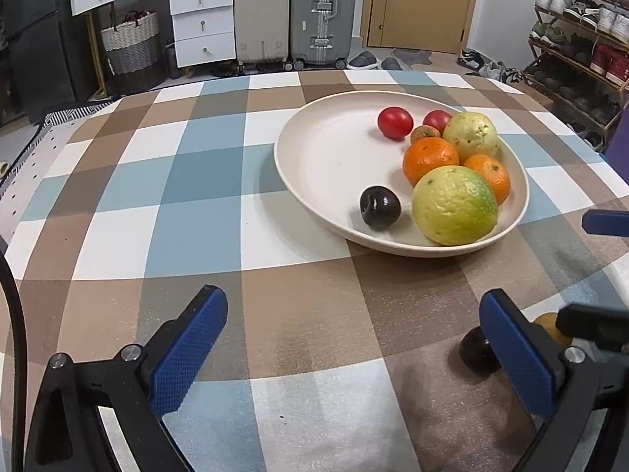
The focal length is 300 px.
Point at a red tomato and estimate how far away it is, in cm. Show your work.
Pixel: (395, 122)
Opposite edges: (382, 110), (407, 135)
Size in pixels = sqrt((407 - 382)^2 + (135 - 110)^2) = 35 px
Actual size ≈ 3.1 cm
Distance = focal length * actual size / size in pixels = 300 * 3.1 / 35 = 26.6 cm
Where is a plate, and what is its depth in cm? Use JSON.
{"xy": [332, 150], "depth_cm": 24.8}
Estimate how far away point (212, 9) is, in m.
1.20
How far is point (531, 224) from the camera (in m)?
0.21
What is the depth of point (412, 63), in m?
1.84
